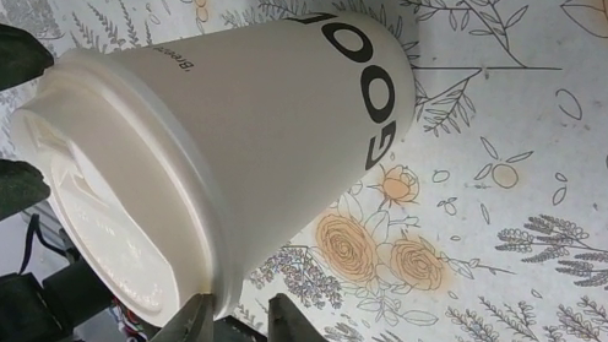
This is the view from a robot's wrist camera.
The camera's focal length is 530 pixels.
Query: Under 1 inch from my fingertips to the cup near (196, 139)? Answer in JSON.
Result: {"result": false}
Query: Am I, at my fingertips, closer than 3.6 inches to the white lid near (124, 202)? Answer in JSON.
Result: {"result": true}
